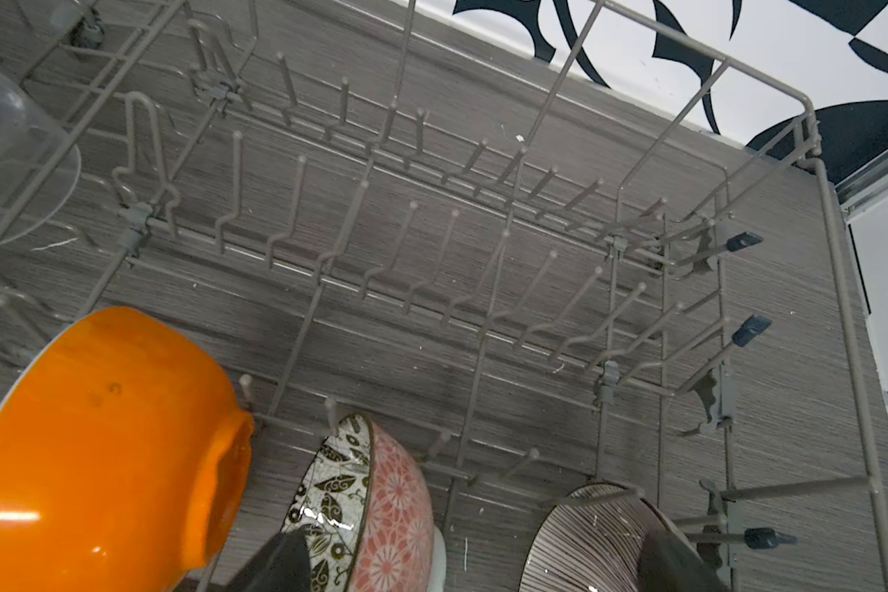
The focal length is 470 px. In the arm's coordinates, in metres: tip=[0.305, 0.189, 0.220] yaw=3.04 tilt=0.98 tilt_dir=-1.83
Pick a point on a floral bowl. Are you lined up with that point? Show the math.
Floral bowl: pixel (374, 539)
Spot straight below the gripper: (426, 557)
Error right in the picture ≈ -0.021 m
Error up in the picture ≈ 0.005 m
Picture right, in the arm's axes = (cos(yaw), sin(yaw)) = (cos(3.04), sin(3.04)) = (-0.995, 0.101)
Picture up, in the arm's axes = (-sin(yaw), cos(yaw)) = (-0.101, -0.995)
Move = error right * picture right + error up * picture up = -0.021 * (-0.995, 0.101) + 0.005 * (-0.101, -0.995) = (0.020, -0.007) m
New position = tip + move = (0.305, 0.189) + (0.020, -0.007) = (0.325, 0.182) m
Length of the move = sqrt(0.020^2 + (-0.007)^2) = 0.021 m
Lined up (within 0.02 m)? 0.021 >= 0.02, so no
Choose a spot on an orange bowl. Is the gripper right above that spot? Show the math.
Orange bowl: pixel (84, 486)
Spot straight below the gripper: (426, 557)
Error right in the picture ≈ -0.107 m
Error up in the picture ≈ 0.016 m
Picture right, in the arm's axes = (cos(yaw), sin(yaw)) = (cos(3.04), sin(3.04)) = (-0.995, 0.101)
Picture up, in the arm's axes = (-sin(yaw), cos(yaw)) = (-0.101, -0.995)
Move = error right * picture right + error up * picture up = -0.107 * (-0.995, 0.101) + 0.016 * (-0.101, -0.995) = (0.105, -0.027) m
New position = tip + move = (0.305, 0.189) + (0.105, -0.027) = (0.410, 0.162) m
Length of the move = sqrt(0.105^2 + (-0.027)^2) = 0.108 m
Lined up (within 0.02 m)? 0.108 >= 0.02, so no
